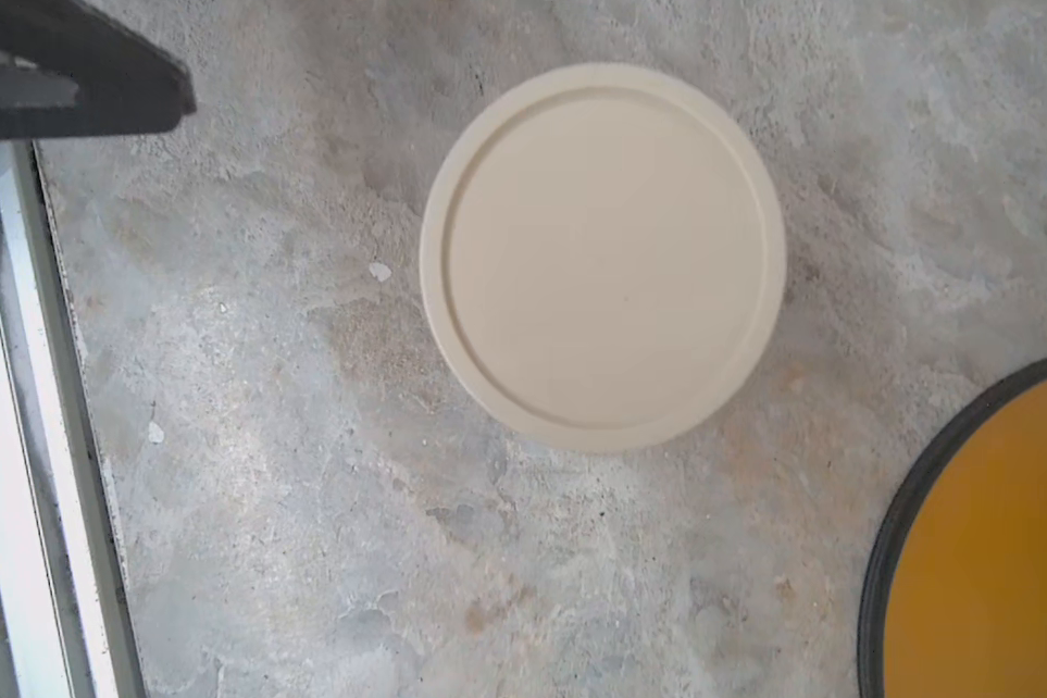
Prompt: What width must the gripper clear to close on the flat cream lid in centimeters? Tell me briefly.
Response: Somewhere near 8.1 centimetres.

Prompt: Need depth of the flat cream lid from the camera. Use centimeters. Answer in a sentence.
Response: I'd say 16.2 centimetres.

